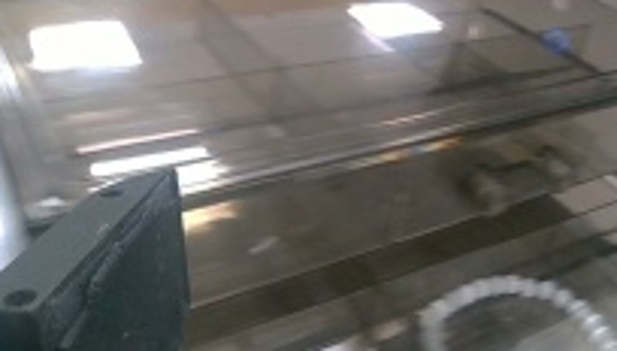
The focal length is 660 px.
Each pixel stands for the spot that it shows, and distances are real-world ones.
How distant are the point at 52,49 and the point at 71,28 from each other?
0.050 ft

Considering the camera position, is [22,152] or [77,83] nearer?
[22,152]

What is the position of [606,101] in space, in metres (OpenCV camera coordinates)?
(0.087, -0.022, 0.183)

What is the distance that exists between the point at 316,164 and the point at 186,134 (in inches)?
1.16

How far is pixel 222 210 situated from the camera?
13.6 cm

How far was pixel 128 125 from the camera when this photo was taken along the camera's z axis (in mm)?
148

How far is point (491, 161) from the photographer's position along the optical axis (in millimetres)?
169

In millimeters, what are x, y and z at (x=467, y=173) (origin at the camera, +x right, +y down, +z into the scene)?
(41, 0, 167)

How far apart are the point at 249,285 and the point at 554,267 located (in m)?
0.131

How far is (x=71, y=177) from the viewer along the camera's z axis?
0.417 feet

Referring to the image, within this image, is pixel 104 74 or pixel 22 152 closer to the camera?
pixel 22 152

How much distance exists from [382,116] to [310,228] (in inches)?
1.34

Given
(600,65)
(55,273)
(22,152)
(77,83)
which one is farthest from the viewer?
(600,65)

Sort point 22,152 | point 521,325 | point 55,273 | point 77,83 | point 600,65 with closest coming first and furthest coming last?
point 55,273 → point 22,152 → point 77,83 → point 600,65 → point 521,325

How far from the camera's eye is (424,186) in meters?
0.163

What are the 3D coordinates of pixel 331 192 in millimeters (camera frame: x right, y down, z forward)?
(5, 4, 148)

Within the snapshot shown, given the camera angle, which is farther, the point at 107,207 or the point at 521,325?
the point at 521,325

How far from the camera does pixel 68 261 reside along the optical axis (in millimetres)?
73

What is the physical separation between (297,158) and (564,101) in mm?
82

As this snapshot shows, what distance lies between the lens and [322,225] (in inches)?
5.99

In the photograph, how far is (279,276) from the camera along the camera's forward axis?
0.509 feet

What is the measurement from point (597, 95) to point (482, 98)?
0.037m

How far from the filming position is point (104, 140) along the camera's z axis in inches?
5.56
